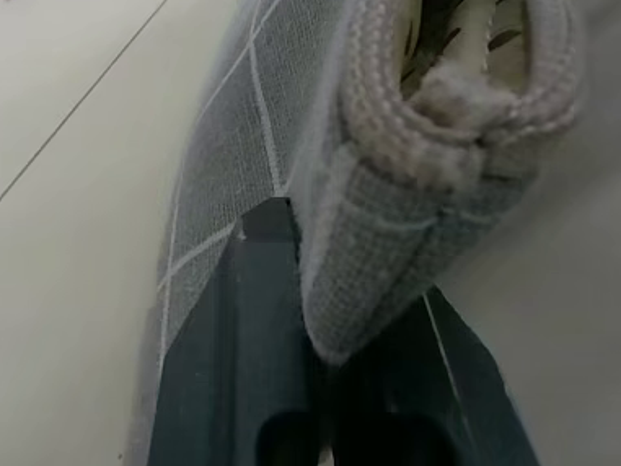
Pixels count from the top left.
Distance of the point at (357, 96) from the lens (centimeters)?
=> 5.6
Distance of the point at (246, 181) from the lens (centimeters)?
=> 12.5
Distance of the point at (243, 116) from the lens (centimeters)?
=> 13.9
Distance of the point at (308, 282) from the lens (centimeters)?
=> 6.6
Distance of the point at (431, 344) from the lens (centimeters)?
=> 6.7
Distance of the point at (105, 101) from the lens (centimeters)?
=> 29.8
